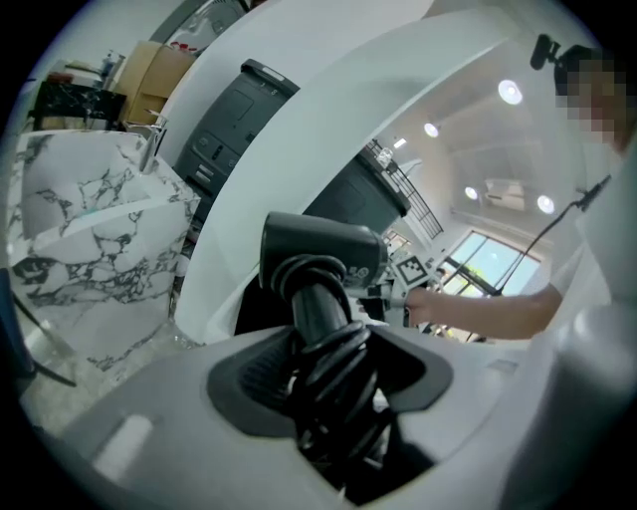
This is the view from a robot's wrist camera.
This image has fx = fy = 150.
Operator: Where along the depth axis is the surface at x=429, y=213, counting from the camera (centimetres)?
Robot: 570.3
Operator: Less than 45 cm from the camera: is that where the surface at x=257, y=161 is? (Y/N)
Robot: Y
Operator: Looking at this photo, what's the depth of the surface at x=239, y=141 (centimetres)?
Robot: 58.8
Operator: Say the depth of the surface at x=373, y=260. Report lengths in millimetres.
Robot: 138
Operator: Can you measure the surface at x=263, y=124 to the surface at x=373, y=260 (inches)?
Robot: 33.0
